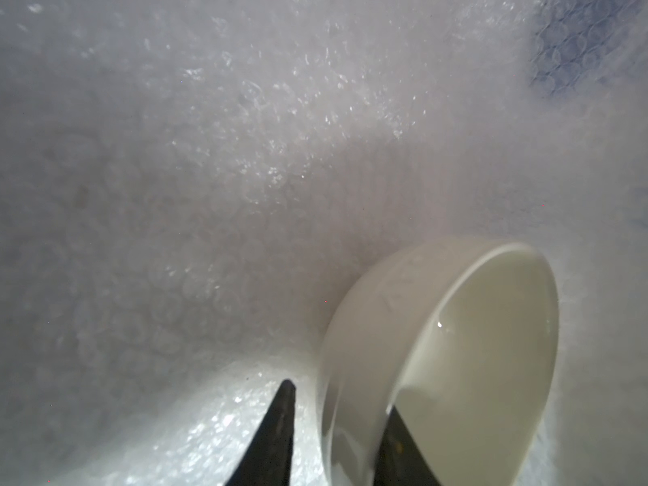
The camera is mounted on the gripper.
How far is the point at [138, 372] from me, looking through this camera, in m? 0.090m
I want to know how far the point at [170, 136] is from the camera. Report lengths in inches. 3.3in
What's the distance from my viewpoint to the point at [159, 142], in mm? 84mm
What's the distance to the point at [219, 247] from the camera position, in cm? 9.8cm
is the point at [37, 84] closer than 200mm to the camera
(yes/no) Yes
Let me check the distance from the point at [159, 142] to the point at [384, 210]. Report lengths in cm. 10.0cm
